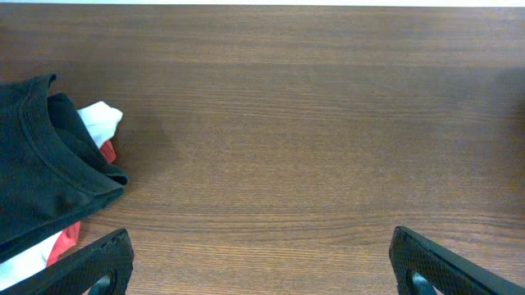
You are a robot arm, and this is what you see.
gap between jaw tips and the cloth at column 101, row 117? A rough figure will do. Spell it out.
=> Fourteen inches
